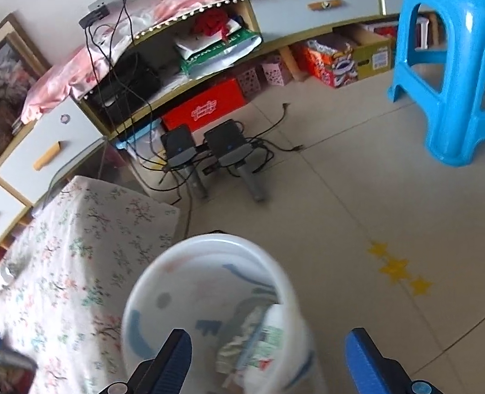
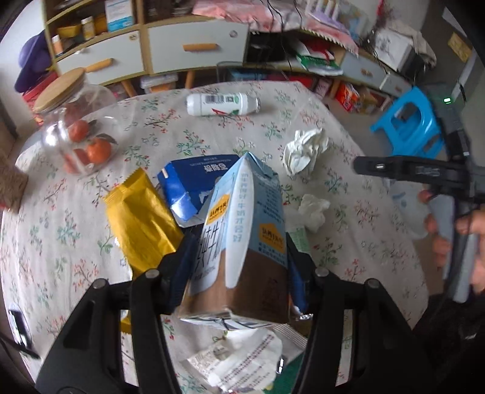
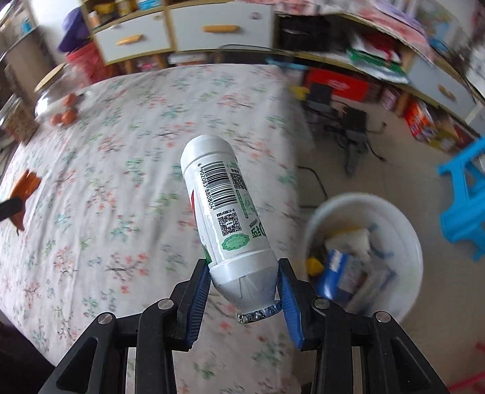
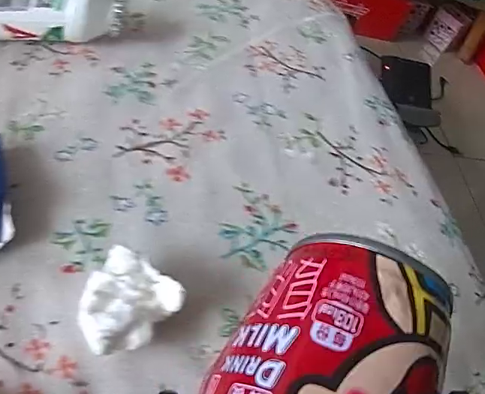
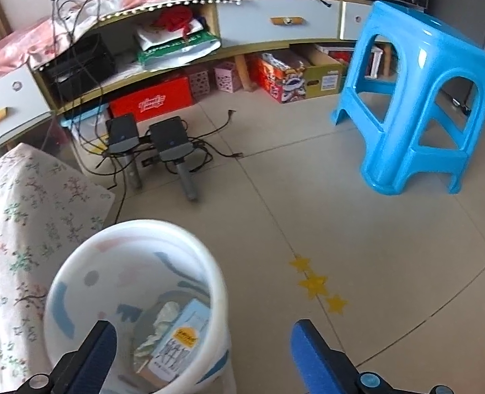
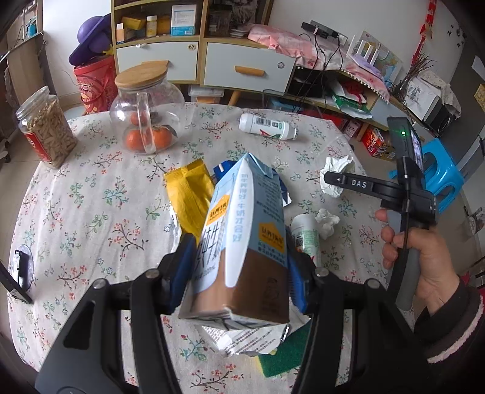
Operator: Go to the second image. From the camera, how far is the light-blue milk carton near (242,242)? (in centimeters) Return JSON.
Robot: {"value_cm": 8.3}
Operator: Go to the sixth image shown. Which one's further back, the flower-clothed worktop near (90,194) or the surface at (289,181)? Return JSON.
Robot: {"value": "surface at (289,181)"}
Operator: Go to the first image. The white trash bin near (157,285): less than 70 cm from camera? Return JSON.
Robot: {"value": true}
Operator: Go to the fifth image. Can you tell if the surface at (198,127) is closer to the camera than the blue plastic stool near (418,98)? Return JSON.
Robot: {"value": false}
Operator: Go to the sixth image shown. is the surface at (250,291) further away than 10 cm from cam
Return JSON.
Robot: {"value": false}
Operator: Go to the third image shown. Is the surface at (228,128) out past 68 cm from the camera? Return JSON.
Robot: {"value": false}
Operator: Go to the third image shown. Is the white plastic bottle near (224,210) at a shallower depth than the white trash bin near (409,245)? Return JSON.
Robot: {"value": true}
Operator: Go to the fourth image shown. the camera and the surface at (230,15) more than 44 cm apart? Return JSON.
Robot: {"value": false}
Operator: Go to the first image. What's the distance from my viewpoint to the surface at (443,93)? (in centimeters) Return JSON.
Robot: {"value_cm": 51.3}
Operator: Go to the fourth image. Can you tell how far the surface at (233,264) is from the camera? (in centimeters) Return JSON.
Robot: {"value_cm": 21.9}
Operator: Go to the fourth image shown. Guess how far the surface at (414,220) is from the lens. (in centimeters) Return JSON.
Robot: {"value_cm": 25.9}
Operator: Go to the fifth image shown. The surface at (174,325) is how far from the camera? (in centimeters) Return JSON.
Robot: {"value_cm": 30.6}
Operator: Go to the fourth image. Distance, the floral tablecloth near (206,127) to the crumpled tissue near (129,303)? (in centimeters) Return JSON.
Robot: {"value_cm": 12.2}
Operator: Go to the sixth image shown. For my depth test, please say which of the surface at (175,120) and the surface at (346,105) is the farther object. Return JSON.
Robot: {"value": "surface at (346,105)"}
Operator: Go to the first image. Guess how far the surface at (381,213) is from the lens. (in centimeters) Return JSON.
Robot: {"value_cm": 56.7}
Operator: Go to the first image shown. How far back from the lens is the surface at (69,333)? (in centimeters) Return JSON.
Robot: {"value_cm": 26.3}
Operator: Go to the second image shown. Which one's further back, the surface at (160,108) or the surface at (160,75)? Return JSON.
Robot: {"value": "surface at (160,75)"}
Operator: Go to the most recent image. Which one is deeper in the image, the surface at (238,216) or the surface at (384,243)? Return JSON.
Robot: {"value": "surface at (384,243)"}
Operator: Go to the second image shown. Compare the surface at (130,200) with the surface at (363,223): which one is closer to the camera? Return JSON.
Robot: {"value": "surface at (130,200)"}
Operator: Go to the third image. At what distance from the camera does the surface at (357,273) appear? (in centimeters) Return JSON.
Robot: {"value_cm": 22.9}
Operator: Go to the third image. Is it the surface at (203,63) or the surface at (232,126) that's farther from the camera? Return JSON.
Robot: {"value": "surface at (203,63)"}
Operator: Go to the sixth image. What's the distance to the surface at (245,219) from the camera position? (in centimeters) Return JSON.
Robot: {"value_cm": 9.1}
